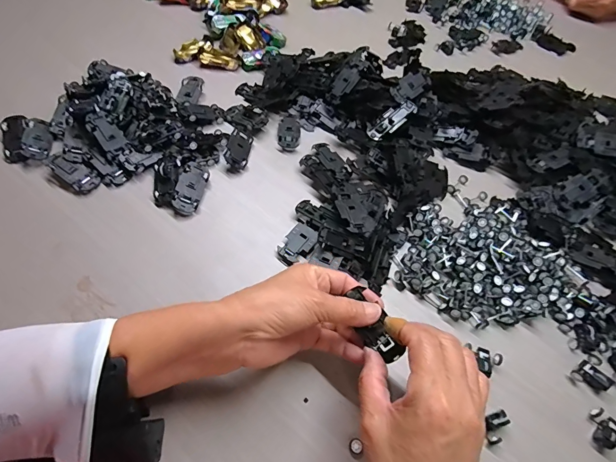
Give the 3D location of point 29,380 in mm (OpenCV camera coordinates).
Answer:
(-188, 100, 229)

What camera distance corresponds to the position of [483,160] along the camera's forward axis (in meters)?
0.486

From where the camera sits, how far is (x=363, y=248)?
1.272 ft

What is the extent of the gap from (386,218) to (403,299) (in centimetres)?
9.0

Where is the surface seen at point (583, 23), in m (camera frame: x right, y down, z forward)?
(0.516, -0.393, 0.730)

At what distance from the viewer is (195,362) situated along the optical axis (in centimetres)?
25.8

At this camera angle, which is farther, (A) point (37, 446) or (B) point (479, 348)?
(B) point (479, 348)

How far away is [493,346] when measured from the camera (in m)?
0.360

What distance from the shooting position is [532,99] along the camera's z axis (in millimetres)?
509

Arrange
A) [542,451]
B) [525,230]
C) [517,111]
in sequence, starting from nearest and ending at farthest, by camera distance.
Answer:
[542,451] → [525,230] → [517,111]

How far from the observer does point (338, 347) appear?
31.1 cm

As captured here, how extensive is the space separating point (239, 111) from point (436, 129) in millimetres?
267

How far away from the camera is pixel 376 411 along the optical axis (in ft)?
0.824

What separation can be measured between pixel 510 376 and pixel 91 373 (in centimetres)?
34.9

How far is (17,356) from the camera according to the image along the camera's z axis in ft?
0.778

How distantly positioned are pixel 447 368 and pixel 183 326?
0.590 ft

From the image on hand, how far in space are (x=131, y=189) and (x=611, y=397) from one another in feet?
1.736

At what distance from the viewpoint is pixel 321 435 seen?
30.2 cm

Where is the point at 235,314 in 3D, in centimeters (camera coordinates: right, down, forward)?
(-5.3, 6.0, 25.6)

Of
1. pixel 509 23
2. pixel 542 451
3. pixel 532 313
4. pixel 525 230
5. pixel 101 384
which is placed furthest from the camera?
pixel 509 23

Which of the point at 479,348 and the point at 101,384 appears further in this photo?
the point at 479,348

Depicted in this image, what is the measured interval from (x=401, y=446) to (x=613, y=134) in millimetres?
498
